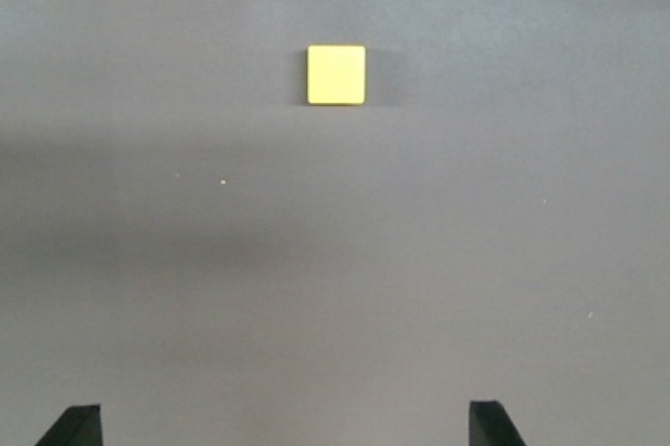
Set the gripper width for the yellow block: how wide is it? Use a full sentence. Measured across, the yellow block comes to 5.0 cm.
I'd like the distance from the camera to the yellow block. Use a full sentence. The yellow block appears at a camera distance of 54.7 cm.
